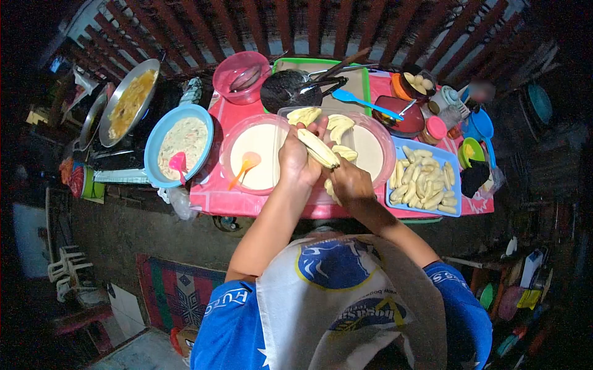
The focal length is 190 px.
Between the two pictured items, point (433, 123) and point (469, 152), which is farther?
point (469, 152)

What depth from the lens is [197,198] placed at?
55.4 cm

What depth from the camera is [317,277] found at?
217 millimetres

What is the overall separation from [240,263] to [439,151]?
2.421 ft

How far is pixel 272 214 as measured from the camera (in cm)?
28.0

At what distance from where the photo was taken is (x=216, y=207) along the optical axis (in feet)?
1.87

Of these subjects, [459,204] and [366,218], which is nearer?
[366,218]

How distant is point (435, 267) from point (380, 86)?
667 millimetres

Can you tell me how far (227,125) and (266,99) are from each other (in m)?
0.17

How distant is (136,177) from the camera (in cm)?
60.8

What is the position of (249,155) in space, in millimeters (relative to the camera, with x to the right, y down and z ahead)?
(-161, -90, 549)

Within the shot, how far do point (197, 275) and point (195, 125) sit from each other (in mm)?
1278

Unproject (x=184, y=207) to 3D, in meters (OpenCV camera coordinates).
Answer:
(-0.423, 0.081, 0.583)

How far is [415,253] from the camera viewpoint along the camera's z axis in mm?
290

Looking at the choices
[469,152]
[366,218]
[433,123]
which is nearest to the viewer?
[366,218]

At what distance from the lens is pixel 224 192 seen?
1.871 feet

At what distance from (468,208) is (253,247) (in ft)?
2.58

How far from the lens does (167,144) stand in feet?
1.85

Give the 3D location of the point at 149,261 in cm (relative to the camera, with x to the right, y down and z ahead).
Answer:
(-143.6, 71.0, 123.7)

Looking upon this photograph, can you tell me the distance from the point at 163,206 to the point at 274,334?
1625 mm

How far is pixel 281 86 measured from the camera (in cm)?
61.7

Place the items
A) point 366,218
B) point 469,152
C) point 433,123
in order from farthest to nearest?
point 469,152
point 433,123
point 366,218
